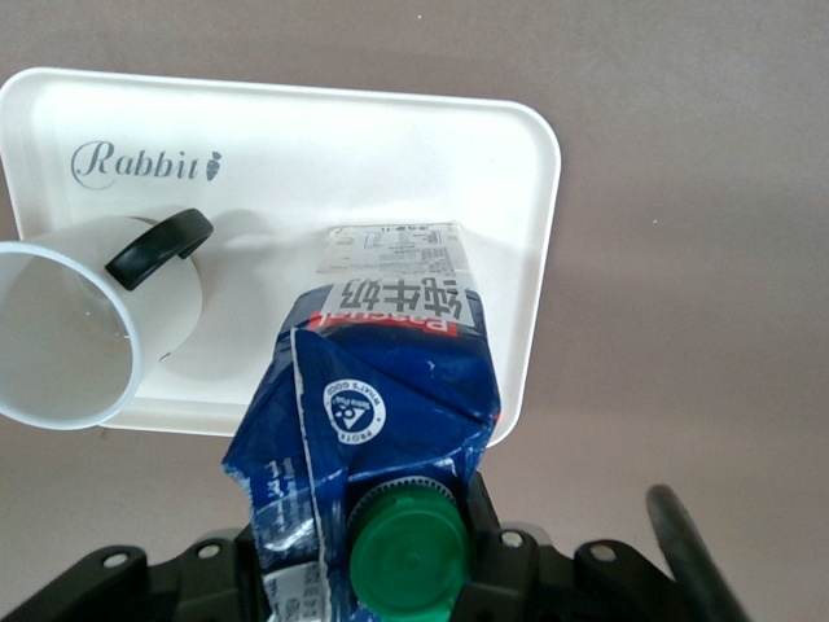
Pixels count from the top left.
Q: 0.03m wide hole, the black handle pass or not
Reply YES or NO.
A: YES
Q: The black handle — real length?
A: Somewhere around 0.054m.
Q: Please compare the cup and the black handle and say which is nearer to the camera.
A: I'd say the black handle.
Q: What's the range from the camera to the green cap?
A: The green cap sits about 0.118m away.
